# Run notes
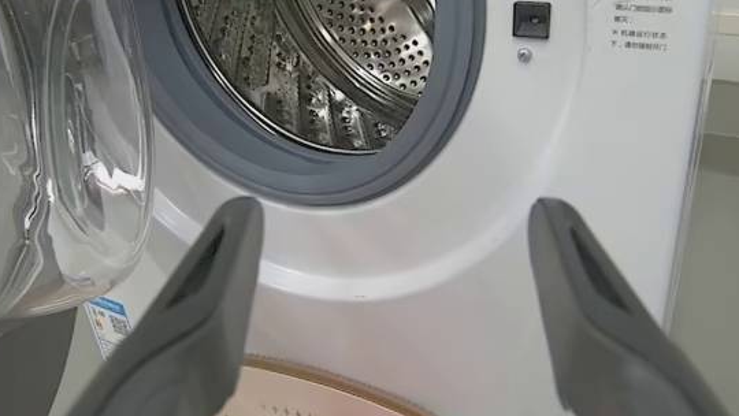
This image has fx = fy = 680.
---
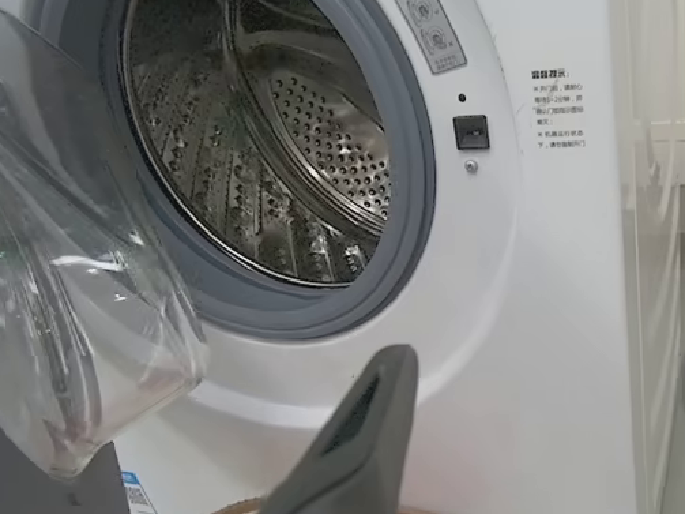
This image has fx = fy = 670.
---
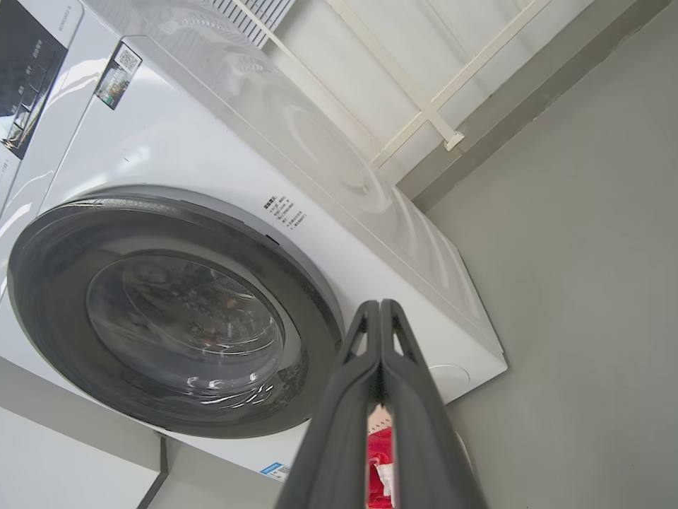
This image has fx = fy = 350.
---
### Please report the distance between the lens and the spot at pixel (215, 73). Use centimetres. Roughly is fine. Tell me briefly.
Roughly 48 cm.

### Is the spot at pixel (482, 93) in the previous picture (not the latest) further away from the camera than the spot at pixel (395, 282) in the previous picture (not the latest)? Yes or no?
No.

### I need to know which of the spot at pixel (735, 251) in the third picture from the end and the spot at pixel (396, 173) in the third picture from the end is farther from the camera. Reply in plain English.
The spot at pixel (735, 251) in the third picture from the end, by depth.

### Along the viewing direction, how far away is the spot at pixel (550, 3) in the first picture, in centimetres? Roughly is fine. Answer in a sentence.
I'd say 40 cm.

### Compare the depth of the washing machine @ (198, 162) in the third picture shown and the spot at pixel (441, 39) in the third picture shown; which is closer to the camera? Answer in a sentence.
Pretty sure it's the washing machine @ (198, 162) in the third picture shown.

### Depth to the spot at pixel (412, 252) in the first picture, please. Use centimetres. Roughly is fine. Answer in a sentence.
The camera is 54 cm from the spot at pixel (412, 252) in the first picture.

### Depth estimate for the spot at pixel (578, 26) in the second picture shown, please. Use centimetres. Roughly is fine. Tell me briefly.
About 37 cm.

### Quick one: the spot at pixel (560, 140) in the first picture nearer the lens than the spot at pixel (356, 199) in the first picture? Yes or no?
Yes.

